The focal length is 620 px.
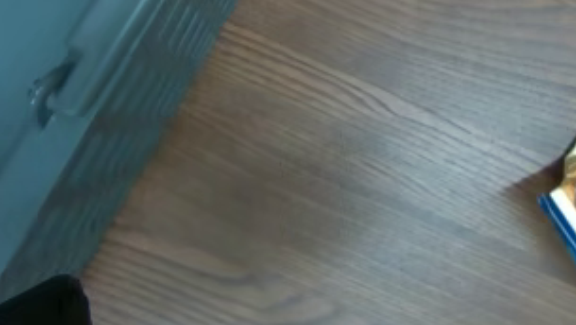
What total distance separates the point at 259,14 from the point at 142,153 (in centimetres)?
13.3

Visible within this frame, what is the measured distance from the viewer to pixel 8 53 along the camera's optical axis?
453 millimetres

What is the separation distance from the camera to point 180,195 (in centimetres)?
47.3

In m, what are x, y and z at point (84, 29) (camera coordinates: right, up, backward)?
(-0.059, 0.040, -0.190)

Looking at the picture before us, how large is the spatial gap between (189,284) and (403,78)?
0.710 feet

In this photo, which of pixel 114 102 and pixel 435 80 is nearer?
pixel 114 102

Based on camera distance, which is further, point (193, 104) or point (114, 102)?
point (193, 104)

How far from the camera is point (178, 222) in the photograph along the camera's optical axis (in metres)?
0.474

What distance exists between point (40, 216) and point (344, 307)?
11.37 inches

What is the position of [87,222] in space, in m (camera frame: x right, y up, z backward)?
(-0.110, -0.032, -0.376)

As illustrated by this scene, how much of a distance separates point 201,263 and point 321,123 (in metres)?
0.133

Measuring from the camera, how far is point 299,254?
46.8cm

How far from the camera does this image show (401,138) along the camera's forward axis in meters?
0.459

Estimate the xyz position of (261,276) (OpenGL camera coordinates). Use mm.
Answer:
(-17, -82, -470)

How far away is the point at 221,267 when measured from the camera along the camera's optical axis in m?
0.472

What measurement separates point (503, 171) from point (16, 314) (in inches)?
16.36

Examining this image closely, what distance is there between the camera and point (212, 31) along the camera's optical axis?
414mm

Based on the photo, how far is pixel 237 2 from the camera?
0.465 m

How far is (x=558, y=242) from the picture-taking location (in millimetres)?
452

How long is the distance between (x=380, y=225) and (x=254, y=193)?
3.80 inches
